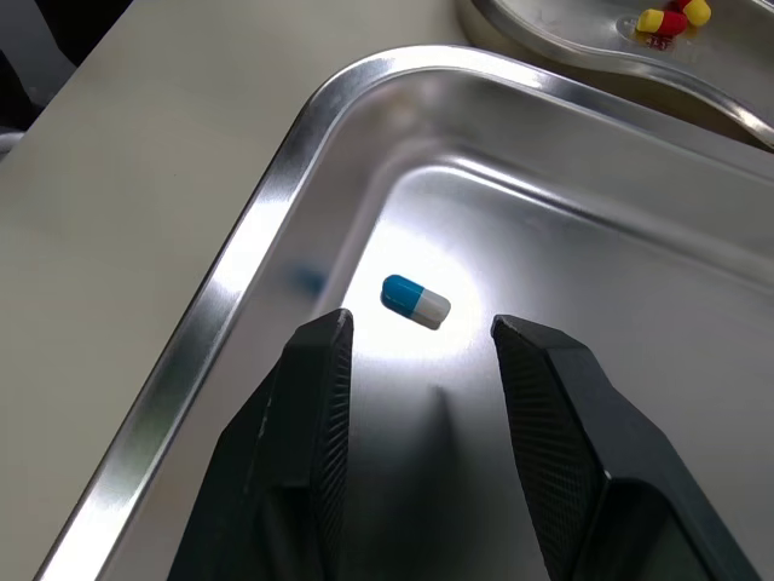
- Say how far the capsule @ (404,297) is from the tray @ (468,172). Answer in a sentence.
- They're about 1.9 inches apart.
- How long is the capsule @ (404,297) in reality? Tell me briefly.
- Estimated 0.8 inches.
